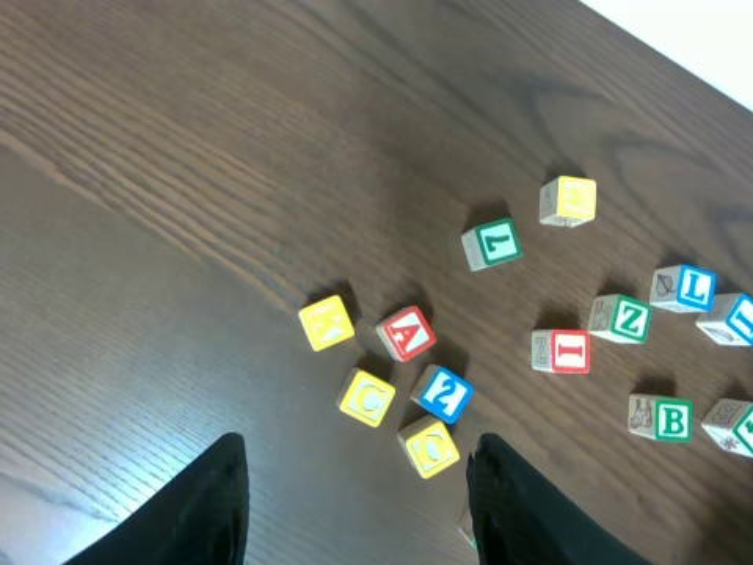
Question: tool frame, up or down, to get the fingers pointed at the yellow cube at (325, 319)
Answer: down

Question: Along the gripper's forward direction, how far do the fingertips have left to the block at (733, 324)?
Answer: 26 cm

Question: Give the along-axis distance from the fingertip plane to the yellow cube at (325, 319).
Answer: 23 cm

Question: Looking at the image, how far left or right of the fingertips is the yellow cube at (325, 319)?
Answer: left 2 cm

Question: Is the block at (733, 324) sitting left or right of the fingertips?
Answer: right

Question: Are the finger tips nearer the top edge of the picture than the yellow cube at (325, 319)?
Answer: no

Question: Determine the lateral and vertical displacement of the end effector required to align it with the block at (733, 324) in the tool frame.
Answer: right 29 cm / down 13 cm

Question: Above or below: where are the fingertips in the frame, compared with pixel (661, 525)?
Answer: above

